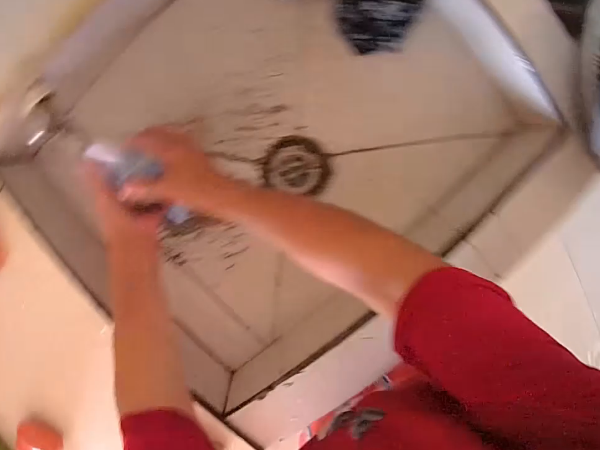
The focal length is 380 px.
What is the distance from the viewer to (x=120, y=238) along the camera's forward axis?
0.40 metres

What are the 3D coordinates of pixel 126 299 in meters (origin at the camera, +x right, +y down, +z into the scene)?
(-0.185, 0.079, 0.371)

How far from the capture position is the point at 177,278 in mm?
615

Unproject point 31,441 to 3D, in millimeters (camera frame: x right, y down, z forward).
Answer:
(-530, 436, 526)

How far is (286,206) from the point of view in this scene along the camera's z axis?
0.36 m

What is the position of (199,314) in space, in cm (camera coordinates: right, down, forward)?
(-17.3, 15.4, 63.1)

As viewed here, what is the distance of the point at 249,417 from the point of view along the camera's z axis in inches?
21.24

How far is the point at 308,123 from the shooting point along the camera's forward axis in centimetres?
57.9

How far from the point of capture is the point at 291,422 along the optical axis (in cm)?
54.5

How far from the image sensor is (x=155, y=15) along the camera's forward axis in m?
0.51

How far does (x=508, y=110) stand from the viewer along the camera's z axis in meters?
0.54

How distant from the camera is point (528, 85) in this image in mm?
448
